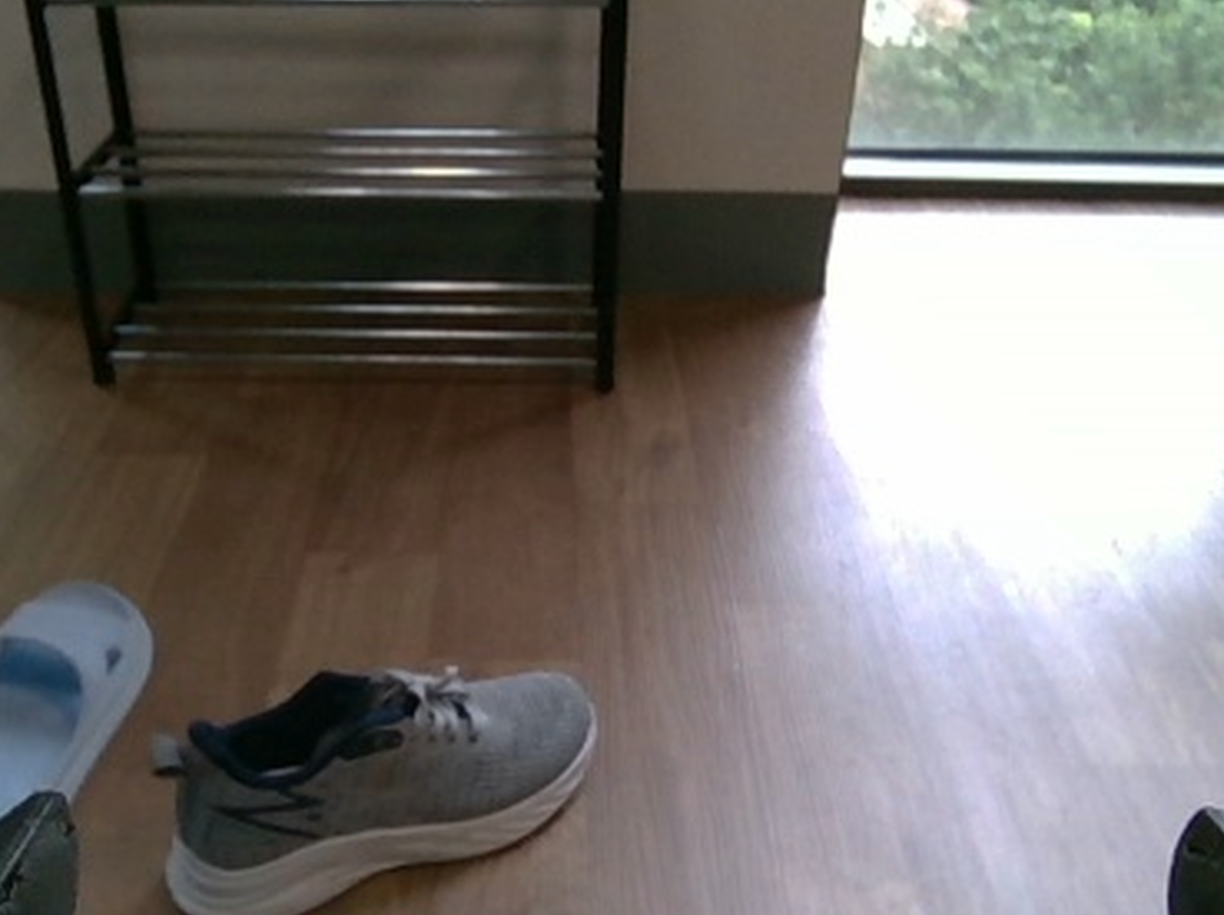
Query: Could you tell me whether the crosswise shoe at 366,777 would fit into a gap 7 centimeters wide?
A. Yes B. No
Result: B
Query: Where along the depth axis is the crosswise shoe at 366,777, counting from the camera?
A. 70 centimeters B. 117 centimeters
Result: A
Query: How long would the crosswise shoe at 366,777 be if I held it up to a ruler?
A. 13 centimeters B. 25 centimeters C. 7 centimeters D. 3 centimeters
Result: B
Query: Estimate, in the real 3D scene, the distance from the crosswise shoe at 366,777 to the slipper at 48,681.
A. 46 centimeters B. 23 centimeters C. 12 centimeters D. 6 centimeters
Result: B
Query: the depth at the slipper?
A. 80 centimeters B. 53 centimeters
Result: A
